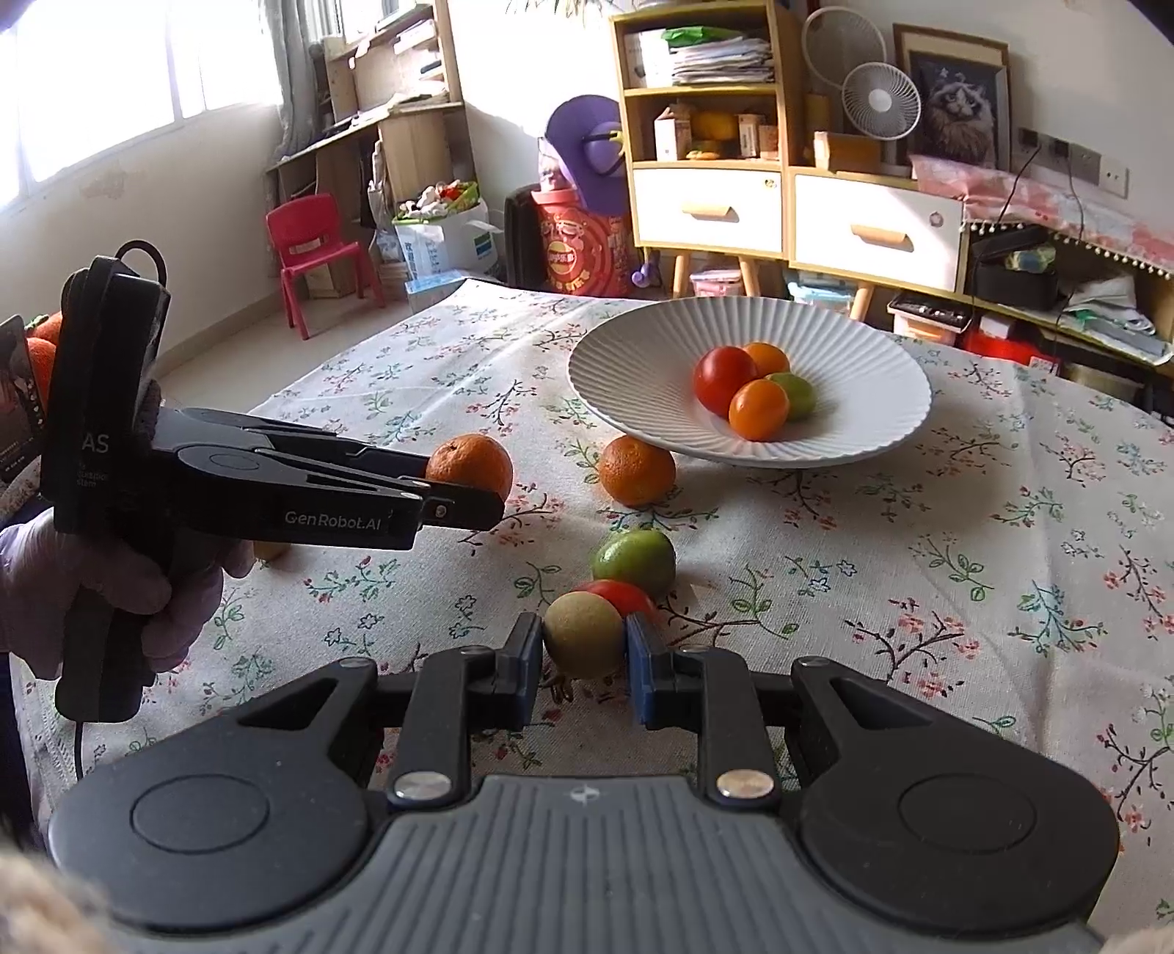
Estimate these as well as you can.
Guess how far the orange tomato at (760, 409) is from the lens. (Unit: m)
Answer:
The orange tomato at (760, 409) lies at roughly 0.267 m from the camera.
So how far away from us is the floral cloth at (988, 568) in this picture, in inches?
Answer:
From the lens, the floral cloth at (988, 568) is about 7.5 in away.
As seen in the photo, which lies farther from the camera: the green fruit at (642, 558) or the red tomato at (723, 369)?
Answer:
Between the green fruit at (642, 558) and the red tomato at (723, 369), the one lying at greater depth is the red tomato.
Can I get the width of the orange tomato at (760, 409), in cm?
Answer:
The width across the orange tomato at (760, 409) works out to 2.9 cm.
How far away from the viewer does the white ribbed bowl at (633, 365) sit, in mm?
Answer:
Looking through the camera, the white ribbed bowl at (633, 365) is about 325 mm away.
